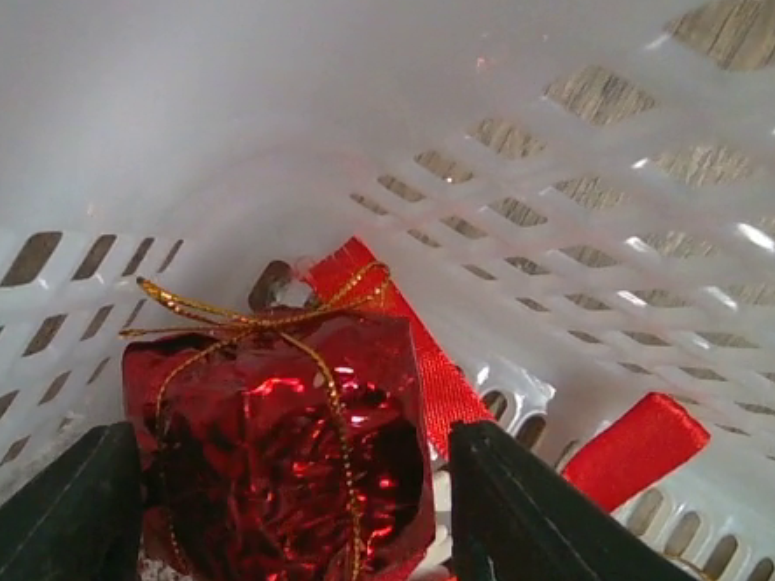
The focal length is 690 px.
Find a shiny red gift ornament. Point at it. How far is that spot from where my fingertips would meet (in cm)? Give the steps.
Where the fingertips would meet: pixel (294, 465), depth ≈ 9.5 cm
Shiny red gift ornament: pixel (277, 420), depth ≈ 8.6 cm
Forward = object depth - fingertip depth = 8.6 - 9.5 = -0.9 cm
Right of the fingertips ≈ -0.2 cm
Down from the fingertips ≈ -0.9 cm
Distance = √(forward² + right² + down²) = √((-0.9)² + (-0.2)² + (-0.9)²) = 1.3 cm
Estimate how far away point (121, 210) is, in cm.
7.4
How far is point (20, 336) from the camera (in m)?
0.07
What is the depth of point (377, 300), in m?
0.11
